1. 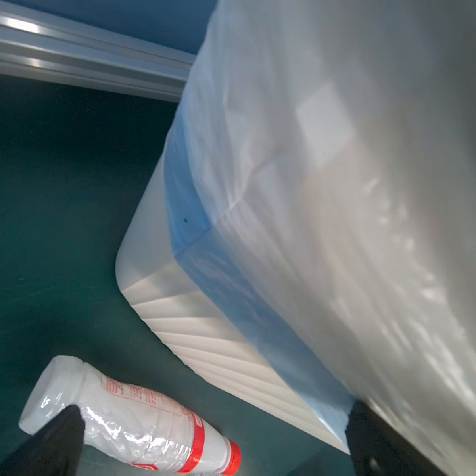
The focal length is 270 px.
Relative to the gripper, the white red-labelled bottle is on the left.
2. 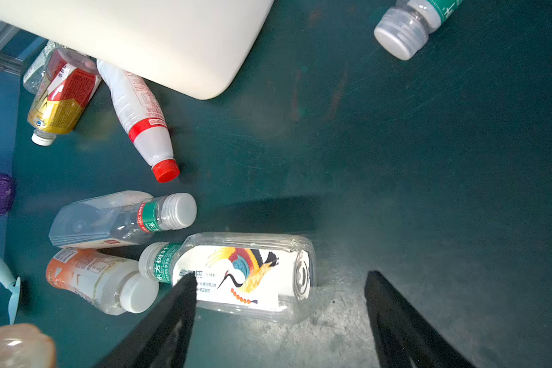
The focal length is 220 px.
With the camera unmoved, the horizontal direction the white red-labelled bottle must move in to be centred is right.
